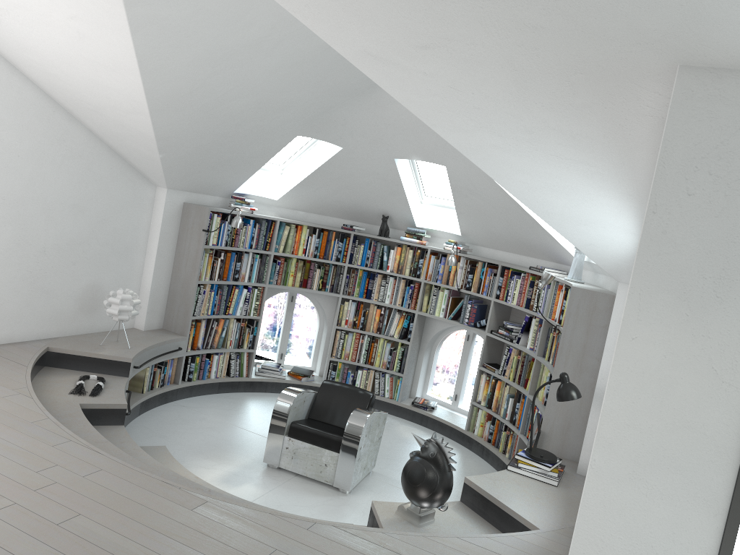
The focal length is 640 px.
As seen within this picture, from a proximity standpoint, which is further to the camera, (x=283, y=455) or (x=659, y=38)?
(x=283, y=455)

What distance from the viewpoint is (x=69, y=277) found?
5743 millimetres

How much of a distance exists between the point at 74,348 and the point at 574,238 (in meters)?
4.21

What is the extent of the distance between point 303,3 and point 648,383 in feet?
7.41

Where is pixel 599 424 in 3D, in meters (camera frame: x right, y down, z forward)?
(0.95, 0.69, 2.65)

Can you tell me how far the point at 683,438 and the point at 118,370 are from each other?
457 centimetres

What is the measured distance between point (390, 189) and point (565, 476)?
3650 millimetres

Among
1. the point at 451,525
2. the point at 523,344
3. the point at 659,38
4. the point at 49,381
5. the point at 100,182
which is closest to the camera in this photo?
the point at 659,38

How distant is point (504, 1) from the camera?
101 inches

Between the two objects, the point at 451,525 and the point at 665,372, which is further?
the point at 451,525

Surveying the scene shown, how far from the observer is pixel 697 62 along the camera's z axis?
2500mm

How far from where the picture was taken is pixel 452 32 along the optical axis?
2.83 m

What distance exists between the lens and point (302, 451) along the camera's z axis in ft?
17.8

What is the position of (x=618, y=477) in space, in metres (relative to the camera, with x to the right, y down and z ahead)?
(1.02, 0.90, 2.62)

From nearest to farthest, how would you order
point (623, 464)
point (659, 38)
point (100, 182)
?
point (659, 38), point (623, 464), point (100, 182)

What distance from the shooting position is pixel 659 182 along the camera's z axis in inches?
101

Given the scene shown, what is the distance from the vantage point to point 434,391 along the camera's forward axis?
2845 centimetres

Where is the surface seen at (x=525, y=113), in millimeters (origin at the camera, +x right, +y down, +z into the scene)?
(774, -721, 3199)

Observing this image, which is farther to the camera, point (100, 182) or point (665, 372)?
point (100, 182)

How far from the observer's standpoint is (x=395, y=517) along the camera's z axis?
3956 millimetres

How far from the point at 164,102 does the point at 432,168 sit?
651 inches

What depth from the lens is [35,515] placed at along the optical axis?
293 cm

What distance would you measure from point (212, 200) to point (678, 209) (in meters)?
5.41
